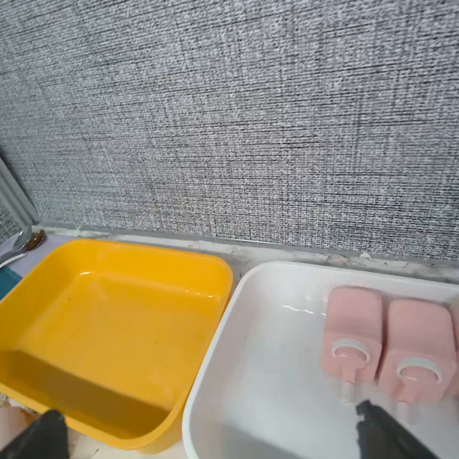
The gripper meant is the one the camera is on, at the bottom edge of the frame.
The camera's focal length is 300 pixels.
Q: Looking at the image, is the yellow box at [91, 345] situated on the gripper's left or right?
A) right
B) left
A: B
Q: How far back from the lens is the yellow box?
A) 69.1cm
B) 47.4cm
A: B
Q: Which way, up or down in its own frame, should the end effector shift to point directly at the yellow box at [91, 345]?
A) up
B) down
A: B
